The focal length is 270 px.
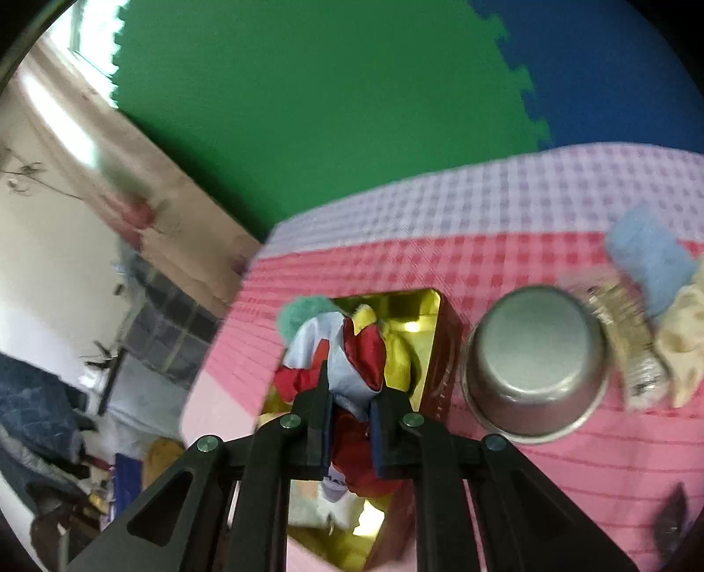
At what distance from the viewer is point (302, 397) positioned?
9.2cm

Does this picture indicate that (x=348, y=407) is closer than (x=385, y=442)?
No

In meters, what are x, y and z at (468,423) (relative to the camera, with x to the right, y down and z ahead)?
(0.088, 0.094, 0.174)

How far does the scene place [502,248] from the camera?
236 mm

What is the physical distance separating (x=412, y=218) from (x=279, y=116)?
31.3cm

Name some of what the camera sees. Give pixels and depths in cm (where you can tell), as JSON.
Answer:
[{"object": "tin", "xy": [442, 365], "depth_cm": 18.2}, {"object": "light blue cloth", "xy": [647, 255]}, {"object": "cream cloth", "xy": [687, 335]}, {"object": "clear wrapped packet", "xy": [634, 348]}]

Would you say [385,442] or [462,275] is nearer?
[385,442]

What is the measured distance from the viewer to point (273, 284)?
1.710 ft

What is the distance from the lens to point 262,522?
0.039m

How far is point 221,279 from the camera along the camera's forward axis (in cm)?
71.3

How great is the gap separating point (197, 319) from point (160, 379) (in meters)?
0.290

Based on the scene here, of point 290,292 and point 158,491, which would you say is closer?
point 158,491

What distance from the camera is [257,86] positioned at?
34.4 centimetres

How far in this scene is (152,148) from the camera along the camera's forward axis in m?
0.480

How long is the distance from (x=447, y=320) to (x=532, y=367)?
7.6 centimetres

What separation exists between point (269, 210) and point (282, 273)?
274 mm

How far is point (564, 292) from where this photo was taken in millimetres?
136

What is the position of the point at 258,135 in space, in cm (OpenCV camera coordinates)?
(-18.9, -33.4, 46.4)
